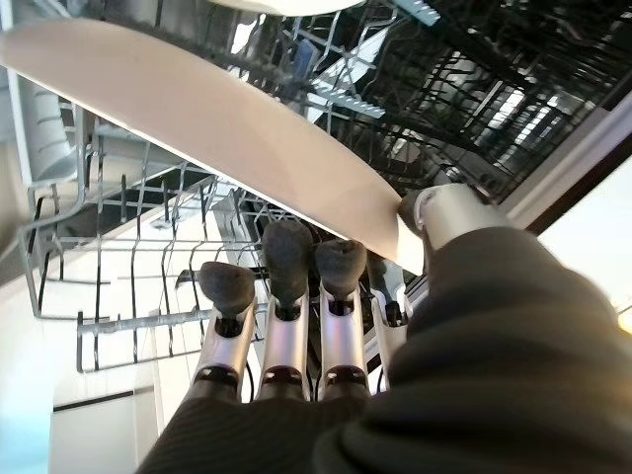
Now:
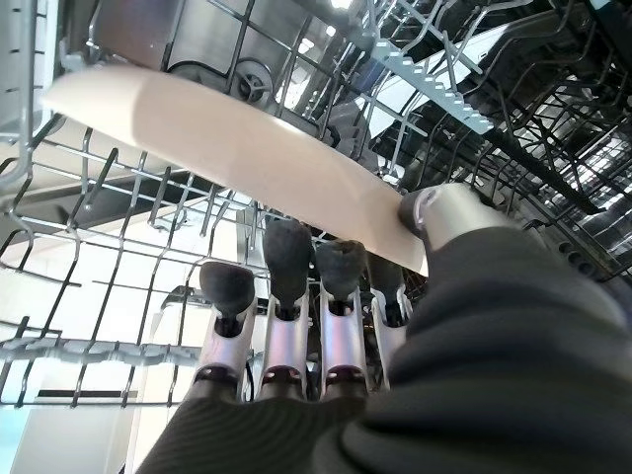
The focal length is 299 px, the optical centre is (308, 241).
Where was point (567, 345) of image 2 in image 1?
on the gripper
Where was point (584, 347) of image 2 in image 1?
on the gripper
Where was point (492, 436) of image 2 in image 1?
on the gripper
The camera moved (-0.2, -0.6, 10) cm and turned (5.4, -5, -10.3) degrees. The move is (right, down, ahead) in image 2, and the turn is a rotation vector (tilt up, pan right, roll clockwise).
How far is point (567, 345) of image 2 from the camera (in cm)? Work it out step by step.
In image 1: it moves with the camera, so can't triangulate
Depth: about 4.3 cm
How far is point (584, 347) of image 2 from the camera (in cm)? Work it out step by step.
In image 1: it moves with the camera, so can't triangulate
Depth: about 4.2 cm
